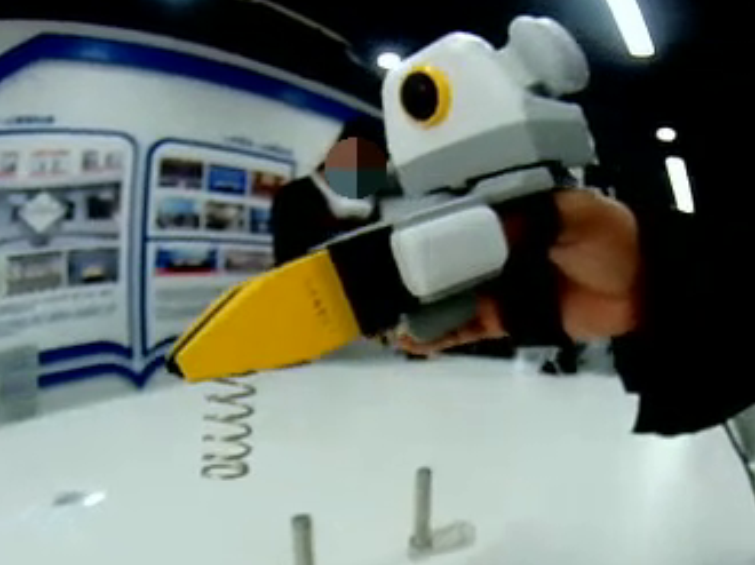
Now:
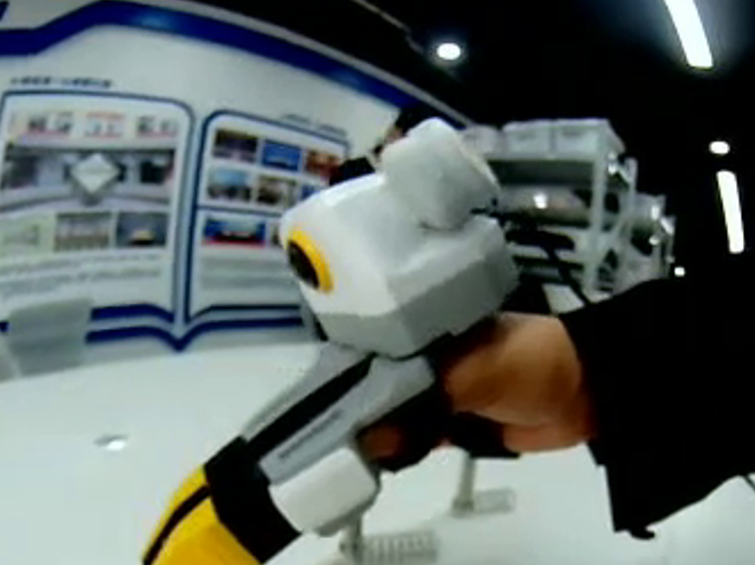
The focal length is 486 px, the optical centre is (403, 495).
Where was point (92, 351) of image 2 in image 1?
[49, 395]
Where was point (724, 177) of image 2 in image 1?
[673, 163]
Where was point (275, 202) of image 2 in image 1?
[225, 227]
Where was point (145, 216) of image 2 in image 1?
[95, 252]
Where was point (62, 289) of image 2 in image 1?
[19, 333]
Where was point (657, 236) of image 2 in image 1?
hidden
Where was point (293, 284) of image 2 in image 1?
hidden
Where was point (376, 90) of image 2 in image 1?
[319, 106]
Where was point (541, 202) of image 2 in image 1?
hidden
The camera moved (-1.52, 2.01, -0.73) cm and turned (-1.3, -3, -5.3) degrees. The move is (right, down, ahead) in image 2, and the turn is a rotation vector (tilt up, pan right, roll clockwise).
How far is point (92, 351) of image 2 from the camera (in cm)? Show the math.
Match in image 1: (49, 395)
Lens distortion: too large to triangulate
Depth by eye ≈ 176.2 cm
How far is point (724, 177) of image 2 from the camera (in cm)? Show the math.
Match in image 1: (673, 163)
Lens distortion: too large to triangulate
Depth by eye ≈ 320.3 cm
